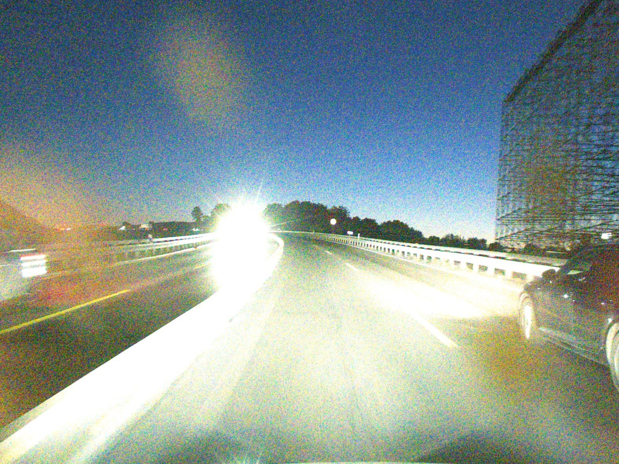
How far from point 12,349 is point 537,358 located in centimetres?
658

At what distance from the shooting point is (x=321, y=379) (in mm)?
6639

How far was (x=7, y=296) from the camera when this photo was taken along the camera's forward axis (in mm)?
11182

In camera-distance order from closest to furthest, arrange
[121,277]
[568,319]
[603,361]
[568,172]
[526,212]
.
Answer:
[603,361]
[568,319]
[121,277]
[568,172]
[526,212]

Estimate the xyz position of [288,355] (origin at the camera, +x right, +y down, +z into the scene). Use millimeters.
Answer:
(-254, 1453, 7869)

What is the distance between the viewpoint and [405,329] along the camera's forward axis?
10.0 meters

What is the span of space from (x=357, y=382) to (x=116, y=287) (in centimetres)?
1190

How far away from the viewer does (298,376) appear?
6.69 m

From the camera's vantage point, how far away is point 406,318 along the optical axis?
11289 millimetres

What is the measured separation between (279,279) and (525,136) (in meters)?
41.8

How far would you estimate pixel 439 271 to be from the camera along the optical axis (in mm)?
25307

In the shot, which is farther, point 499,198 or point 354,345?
point 499,198

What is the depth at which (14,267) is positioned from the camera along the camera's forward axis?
11.4 m

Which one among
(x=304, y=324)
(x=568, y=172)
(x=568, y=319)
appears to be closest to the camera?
(x=568, y=319)

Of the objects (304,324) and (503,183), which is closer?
(304,324)

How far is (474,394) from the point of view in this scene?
19.7 ft

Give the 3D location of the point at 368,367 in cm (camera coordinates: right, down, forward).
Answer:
(67, 148, 724)

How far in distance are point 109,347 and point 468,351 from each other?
15.3 ft

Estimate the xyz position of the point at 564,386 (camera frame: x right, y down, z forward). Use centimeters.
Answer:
(259, 150, 634)

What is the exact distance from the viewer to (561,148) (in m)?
50.6

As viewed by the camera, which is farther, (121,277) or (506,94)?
(506,94)

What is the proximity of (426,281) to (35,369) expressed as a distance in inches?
565

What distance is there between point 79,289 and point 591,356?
1292 cm
